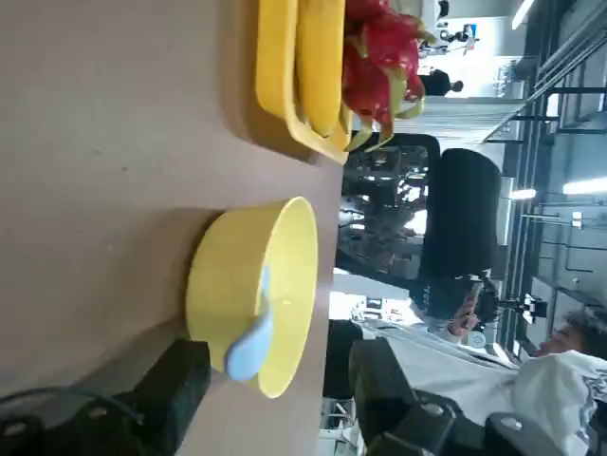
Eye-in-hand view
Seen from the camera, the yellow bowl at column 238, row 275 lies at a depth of 175 mm.
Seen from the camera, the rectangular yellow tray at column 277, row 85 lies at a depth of 238 mm.
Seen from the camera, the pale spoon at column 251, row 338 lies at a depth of 141 mm.
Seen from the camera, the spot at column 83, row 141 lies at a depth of 126 mm.
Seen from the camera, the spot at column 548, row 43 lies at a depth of 5263 mm.
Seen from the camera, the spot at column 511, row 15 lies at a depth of 5299 mm.
